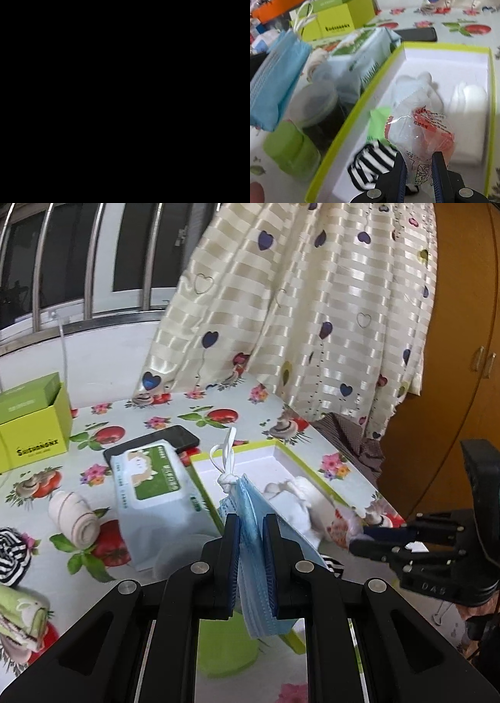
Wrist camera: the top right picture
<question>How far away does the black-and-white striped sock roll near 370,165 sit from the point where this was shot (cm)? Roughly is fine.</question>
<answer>16 cm</answer>
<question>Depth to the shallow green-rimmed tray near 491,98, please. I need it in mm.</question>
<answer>174 mm</answer>
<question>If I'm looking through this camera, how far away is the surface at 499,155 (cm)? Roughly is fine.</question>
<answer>15 cm</answer>
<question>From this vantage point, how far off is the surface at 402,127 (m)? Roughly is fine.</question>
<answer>0.12 m</answer>
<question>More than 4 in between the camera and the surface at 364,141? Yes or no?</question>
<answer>yes</answer>
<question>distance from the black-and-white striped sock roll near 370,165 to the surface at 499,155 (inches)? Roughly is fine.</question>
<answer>5 in</answer>
